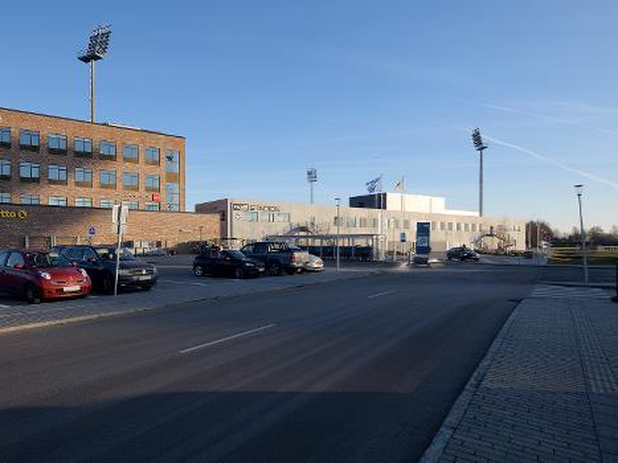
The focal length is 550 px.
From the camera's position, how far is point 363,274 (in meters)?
31.7

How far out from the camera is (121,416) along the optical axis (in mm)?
5646

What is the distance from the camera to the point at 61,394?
6.38 meters

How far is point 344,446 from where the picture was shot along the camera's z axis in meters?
5.01

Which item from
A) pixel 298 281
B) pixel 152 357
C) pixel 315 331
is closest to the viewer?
pixel 152 357

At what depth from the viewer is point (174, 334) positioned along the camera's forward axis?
10.9m

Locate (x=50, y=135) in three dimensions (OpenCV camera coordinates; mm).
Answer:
(-28853, -10725, 59570)

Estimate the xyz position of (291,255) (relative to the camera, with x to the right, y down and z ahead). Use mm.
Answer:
(-970, 1364, 30338)

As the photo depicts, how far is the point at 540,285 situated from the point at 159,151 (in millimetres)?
54664

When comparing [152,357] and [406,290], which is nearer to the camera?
[152,357]

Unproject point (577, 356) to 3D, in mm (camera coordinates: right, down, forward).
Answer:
(4287, 2002, 9003)

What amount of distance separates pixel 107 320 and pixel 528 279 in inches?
934

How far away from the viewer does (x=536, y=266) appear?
4704cm

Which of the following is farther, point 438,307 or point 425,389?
point 438,307

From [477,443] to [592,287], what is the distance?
21.9m

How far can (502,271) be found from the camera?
126 ft

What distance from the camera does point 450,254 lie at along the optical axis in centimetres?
5981

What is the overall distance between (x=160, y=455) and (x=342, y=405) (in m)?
2.30

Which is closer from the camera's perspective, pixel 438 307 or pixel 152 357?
pixel 152 357

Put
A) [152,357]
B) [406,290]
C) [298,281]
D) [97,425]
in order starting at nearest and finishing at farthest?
[97,425] → [152,357] → [406,290] → [298,281]

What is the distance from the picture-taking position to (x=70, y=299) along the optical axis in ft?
54.7

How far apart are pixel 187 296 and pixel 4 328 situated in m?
7.01

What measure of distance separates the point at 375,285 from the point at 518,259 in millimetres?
42564
